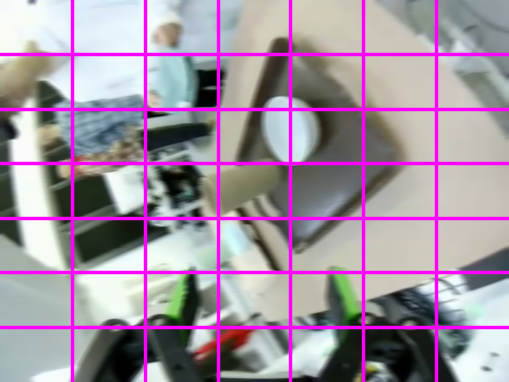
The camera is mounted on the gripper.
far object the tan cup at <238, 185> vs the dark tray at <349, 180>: tan cup
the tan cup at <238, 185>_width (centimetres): 7
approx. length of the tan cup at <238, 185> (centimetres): 18
